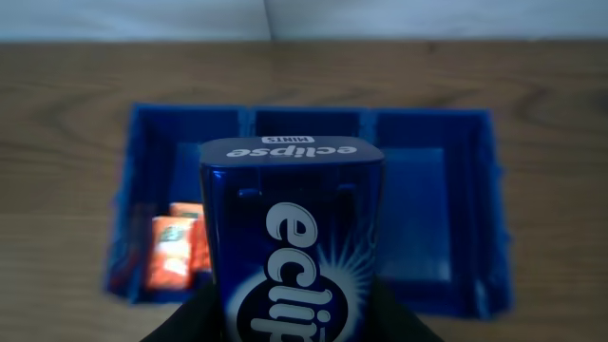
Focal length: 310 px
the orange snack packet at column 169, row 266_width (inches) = 1.3
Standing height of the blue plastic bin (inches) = 3.3
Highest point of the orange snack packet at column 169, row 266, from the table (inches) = 1.6
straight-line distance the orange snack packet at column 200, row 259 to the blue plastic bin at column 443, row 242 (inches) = 8.9
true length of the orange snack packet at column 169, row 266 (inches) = 2.4
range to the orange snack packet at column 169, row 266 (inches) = 10.7
